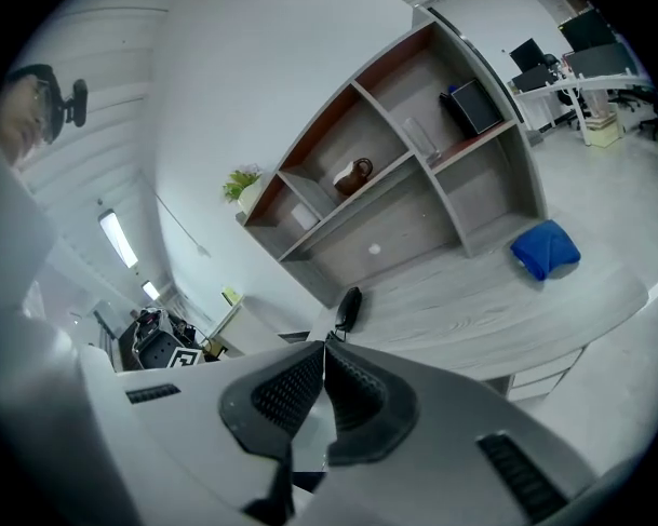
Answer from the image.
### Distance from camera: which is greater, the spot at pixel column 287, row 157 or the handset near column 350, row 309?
the handset near column 350, row 309

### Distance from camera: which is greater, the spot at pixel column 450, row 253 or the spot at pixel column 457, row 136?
the spot at pixel column 450, row 253

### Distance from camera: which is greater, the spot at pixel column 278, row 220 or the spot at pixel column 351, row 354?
the spot at pixel column 278, row 220

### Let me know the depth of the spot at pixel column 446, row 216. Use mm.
approximately 464 mm

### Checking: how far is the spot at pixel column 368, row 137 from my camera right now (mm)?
approximately 408 mm

